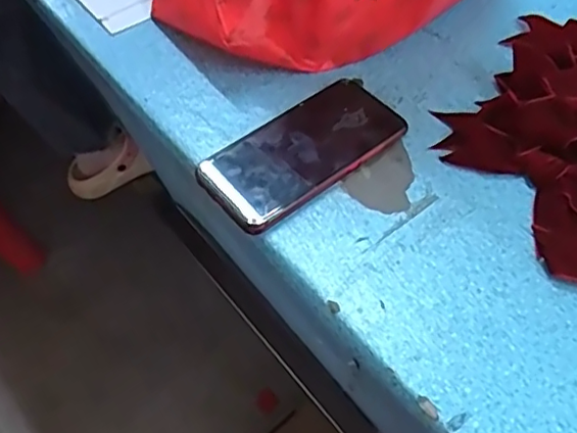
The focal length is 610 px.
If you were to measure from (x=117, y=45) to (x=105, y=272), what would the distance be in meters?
0.78

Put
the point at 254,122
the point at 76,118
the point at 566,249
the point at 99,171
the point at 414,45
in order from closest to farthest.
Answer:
the point at 566,249 → the point at 254,122 → the point at 414,45 → the point at 76,118 → the point at 99,171

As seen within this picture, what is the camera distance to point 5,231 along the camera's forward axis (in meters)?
1.19

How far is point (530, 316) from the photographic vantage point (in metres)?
0.39

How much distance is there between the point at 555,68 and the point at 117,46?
1.213ft

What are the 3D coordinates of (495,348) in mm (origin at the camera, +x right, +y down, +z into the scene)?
(129, 82, 377)

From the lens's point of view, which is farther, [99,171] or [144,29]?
[99,171]

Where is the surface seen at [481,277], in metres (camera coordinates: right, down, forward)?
(0.130, 0.041, 0.407)

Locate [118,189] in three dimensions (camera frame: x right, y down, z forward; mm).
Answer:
(-337, -54, 1216)

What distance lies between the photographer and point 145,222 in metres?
1.23

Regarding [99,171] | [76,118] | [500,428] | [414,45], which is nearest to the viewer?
[500,428]

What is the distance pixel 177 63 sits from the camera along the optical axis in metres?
0.53

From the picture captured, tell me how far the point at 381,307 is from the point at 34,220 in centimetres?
99.8

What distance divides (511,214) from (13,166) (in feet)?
3.17

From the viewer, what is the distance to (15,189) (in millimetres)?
1165

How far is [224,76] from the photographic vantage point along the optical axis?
51.9cm

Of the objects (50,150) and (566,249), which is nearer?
(566,249)

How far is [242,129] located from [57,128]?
71.3 centimetres

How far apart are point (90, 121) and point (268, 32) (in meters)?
0.68

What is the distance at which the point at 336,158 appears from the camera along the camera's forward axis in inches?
17.96

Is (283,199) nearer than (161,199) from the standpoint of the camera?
Yes

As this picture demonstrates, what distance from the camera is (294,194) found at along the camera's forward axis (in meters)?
0.44

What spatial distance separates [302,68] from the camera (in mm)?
513
